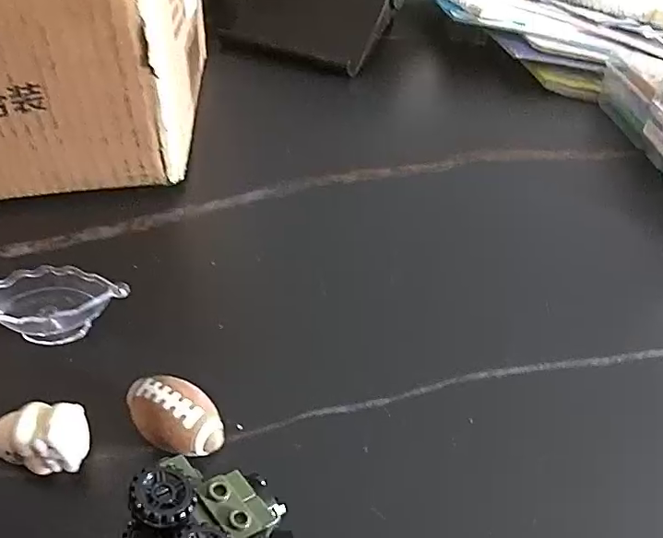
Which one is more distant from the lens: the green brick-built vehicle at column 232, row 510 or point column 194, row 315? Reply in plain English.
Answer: Checking the green brick-built vehicle at column 232, row 510 against point column 194, row 315, the farther from the camera turns out to be point column 194, row 315.
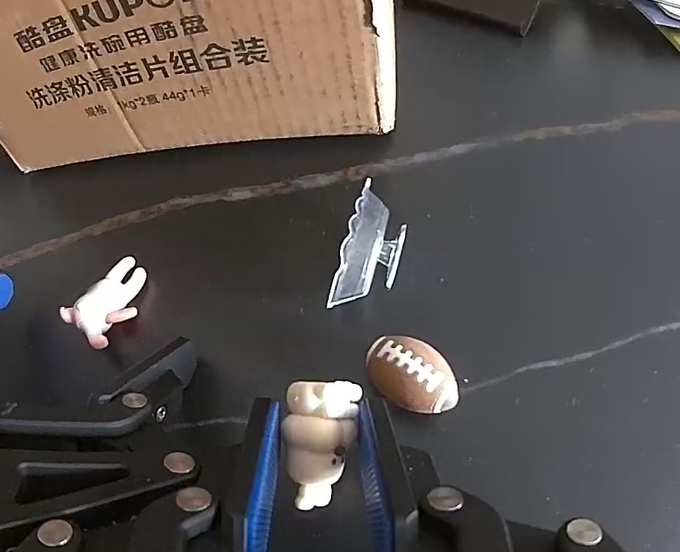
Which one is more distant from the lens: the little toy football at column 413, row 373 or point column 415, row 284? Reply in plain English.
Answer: Checking the little toy football at column 413, row 373 against point column 415, row 284, the farther from the camera turns out to be point column 415, row 284.
